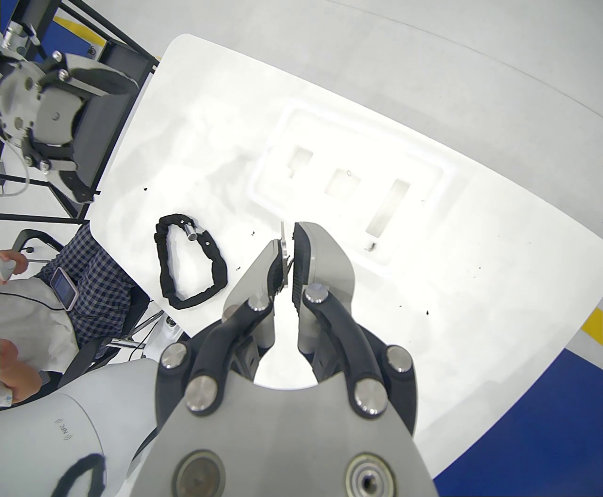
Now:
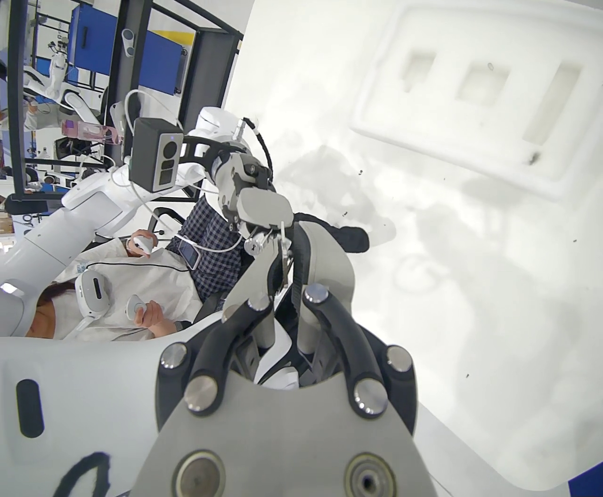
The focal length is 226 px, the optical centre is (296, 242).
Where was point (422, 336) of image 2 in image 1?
[299, 379]
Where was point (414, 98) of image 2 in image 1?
[295, 184]
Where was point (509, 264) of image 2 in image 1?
[358, 320]
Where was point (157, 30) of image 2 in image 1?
[64, 20]
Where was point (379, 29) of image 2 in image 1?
[276, 116]
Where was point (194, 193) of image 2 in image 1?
[79, 213]
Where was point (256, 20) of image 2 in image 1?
[168, 65]
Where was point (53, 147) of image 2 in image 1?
out of view
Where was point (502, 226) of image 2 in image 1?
[353, 291]
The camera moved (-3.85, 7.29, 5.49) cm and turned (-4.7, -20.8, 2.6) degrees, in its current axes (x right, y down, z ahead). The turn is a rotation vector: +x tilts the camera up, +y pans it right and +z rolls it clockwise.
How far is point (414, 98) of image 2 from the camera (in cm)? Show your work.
In image 1: (295, 184)
Lens distortion: too large to triangulate
Depth: about 31.9 cm
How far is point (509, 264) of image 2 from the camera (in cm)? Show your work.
In image 1: (358, 320)
Lens distortion: too large to triangulate
Depth: about 29.6 cm
